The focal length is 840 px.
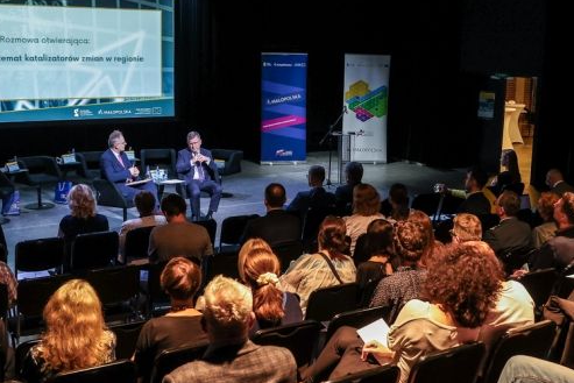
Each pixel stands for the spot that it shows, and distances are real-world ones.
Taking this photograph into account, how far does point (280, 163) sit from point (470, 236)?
10.4 m

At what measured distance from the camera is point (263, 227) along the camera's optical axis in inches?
284

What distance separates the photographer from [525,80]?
18053 mm

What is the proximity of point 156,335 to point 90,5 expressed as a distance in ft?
34.6

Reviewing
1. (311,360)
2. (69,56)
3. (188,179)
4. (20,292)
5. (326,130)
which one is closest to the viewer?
(311,360)

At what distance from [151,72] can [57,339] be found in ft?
36.7

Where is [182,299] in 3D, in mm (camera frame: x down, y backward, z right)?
(530, -4082, -512)

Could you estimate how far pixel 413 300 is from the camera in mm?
3771

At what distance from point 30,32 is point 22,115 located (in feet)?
4.36

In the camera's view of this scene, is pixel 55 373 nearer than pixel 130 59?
Yes

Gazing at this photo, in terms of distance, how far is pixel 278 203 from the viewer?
24.3 feet

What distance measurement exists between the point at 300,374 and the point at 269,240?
10.2ft

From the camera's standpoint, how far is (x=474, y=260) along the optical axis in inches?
144

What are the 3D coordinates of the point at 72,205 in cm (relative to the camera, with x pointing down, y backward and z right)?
(12, -711, -181)

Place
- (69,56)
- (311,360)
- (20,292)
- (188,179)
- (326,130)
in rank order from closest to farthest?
(311,360) < (20,292) < (188,179) < (69,56) < (326,130)

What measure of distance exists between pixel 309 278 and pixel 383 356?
1.62m

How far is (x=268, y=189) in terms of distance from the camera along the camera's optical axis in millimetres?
7297

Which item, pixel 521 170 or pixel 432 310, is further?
pixel 521 170

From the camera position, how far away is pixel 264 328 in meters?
4.38

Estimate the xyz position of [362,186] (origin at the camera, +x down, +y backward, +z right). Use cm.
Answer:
(-4, -675, 61)

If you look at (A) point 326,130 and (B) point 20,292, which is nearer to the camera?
(B) point 20,292

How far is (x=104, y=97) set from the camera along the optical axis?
45.8 ft

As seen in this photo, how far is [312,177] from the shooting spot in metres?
8.64
